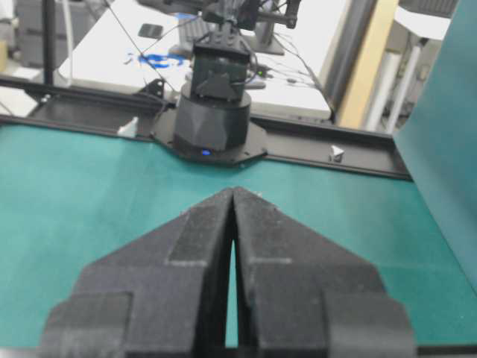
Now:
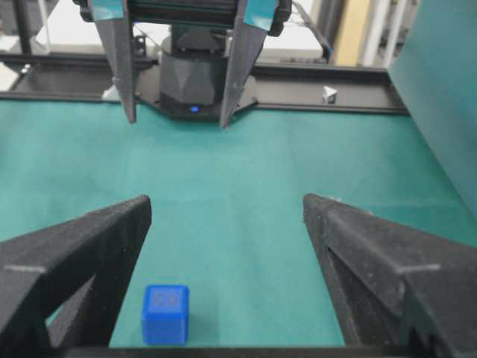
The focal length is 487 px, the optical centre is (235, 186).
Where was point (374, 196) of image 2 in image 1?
[375, 255]
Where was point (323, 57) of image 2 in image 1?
[330, 119]
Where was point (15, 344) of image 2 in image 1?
on the gripper
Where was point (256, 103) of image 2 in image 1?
[265, 154]
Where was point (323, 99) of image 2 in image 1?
[330, 157]
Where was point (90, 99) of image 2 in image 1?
[106, 133]
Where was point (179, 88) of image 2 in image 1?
[193, 131]
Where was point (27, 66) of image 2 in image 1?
[48, 96]
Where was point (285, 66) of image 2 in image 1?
[296, 123]
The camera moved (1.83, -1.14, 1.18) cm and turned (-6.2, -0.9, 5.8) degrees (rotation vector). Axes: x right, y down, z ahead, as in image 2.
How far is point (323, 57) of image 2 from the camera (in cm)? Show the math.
In image 1: (330, 119)
Lens distortion: small
Without the rotation = (330, 119) rotated by (6.2, 0.9, -5.8) degrees = (330, 54)
Parallax in x = 330 - 323 = 7 px, too small to triangulate
Depth: about 105.5 cm
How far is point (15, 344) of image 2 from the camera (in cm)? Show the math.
In image 1: it moves with the camera, so can't triangulate
Depth: about 8.2 cm
